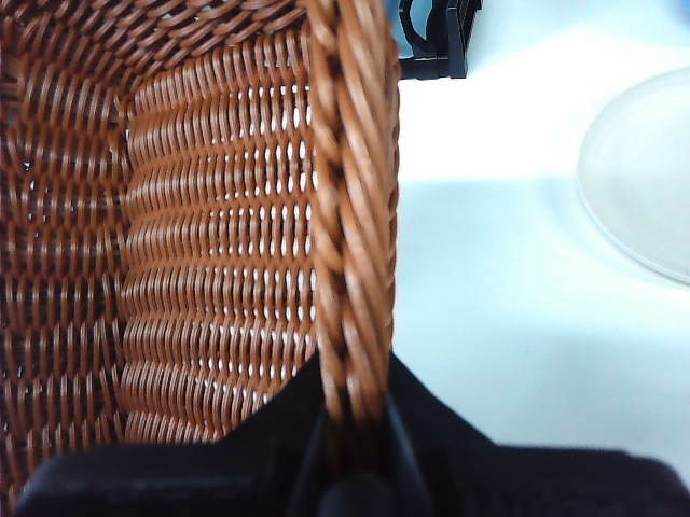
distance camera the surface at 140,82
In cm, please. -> 24 cm
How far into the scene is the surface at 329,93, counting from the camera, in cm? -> 9 cm
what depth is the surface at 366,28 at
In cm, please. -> 9 cm
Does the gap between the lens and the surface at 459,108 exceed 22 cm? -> Yes
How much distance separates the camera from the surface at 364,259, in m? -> 0.09 m
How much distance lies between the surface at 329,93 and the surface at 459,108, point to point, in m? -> 0.43 m
